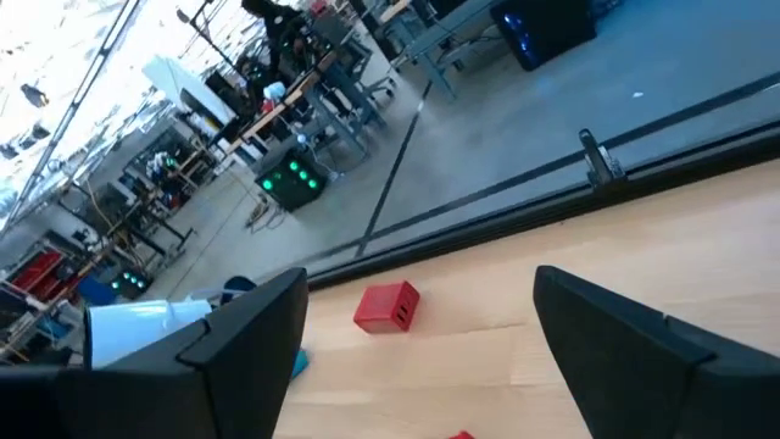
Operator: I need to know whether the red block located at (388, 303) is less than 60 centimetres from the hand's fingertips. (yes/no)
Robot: yes
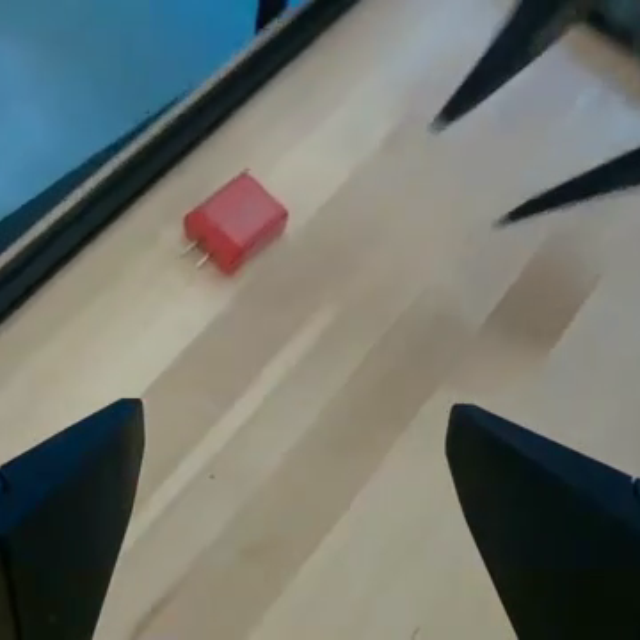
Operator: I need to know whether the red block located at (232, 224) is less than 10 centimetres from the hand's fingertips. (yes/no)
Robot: no
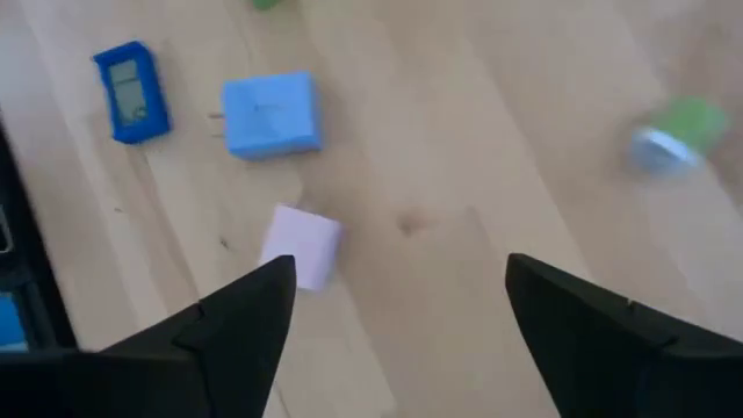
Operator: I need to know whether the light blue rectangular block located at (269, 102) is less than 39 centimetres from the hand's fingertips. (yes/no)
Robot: yes
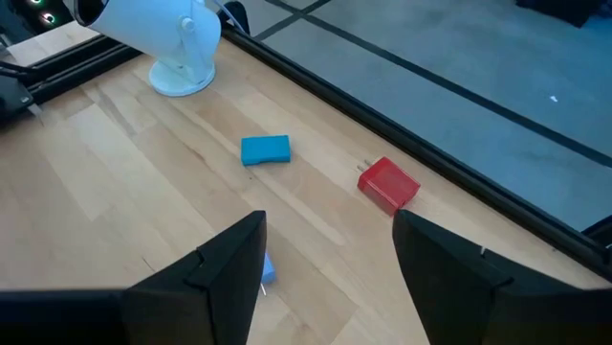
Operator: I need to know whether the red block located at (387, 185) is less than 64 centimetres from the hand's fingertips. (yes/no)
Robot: yes
